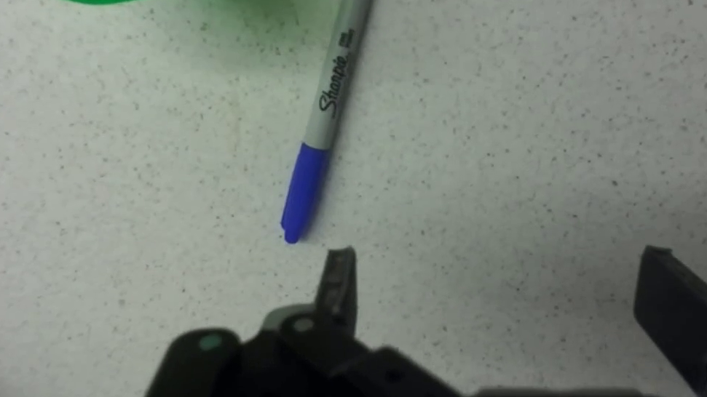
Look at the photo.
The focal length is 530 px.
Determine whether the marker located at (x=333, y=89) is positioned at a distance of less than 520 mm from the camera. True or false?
true

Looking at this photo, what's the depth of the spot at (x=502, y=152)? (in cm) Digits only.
24

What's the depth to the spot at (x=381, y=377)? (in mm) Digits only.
91

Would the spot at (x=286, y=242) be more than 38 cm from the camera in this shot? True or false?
false

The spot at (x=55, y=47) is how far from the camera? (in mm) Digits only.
261

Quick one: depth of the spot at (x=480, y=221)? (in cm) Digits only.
25

